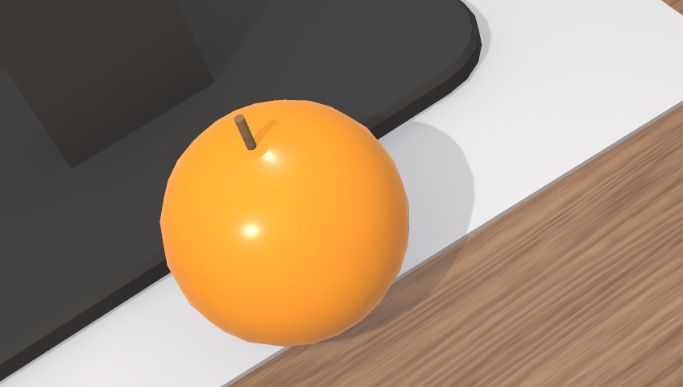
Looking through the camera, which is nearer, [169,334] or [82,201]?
[169,334]

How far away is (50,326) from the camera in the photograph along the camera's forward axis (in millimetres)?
310

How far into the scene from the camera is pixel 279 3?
0.378 meters

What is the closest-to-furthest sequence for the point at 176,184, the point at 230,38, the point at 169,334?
the point at 176,184 < the point at 169,334 < the point at 230,38

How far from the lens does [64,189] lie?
344 millimetres

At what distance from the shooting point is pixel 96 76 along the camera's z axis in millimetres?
334

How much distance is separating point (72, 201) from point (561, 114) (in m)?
0.155

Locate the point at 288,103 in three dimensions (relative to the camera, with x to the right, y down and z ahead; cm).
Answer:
(-1.4, -2.3, 27.7)

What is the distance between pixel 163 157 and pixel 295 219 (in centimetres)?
10.2

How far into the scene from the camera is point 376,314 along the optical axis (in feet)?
0.980

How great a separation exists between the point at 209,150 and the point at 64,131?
9.0cm

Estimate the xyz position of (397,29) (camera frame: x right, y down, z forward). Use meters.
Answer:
(0.018, -0.054, 0.355)

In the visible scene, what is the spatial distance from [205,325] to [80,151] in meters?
0.079

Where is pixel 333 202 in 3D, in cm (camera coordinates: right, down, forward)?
(-0.2, 0.2, 25.6)

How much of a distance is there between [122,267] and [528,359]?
121 mm

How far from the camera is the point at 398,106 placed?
0.333 meters

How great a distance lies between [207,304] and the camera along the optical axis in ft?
0.877

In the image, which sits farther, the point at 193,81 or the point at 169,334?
the point at 193,81

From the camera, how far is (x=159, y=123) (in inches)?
13.91

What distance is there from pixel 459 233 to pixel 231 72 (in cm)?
10.3

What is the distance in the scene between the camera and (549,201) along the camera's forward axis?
30.9 cm

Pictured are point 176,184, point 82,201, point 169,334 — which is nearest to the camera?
point 176,184

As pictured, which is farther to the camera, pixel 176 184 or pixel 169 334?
pixel 169 334
